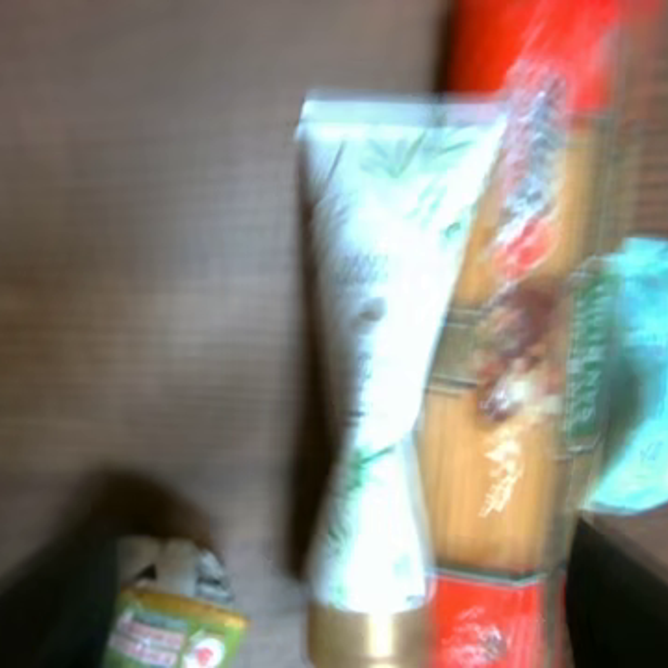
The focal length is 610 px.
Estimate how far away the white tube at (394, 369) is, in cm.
23.4
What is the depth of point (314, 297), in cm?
24.5
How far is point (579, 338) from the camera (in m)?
0.239
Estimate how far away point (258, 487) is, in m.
0.246
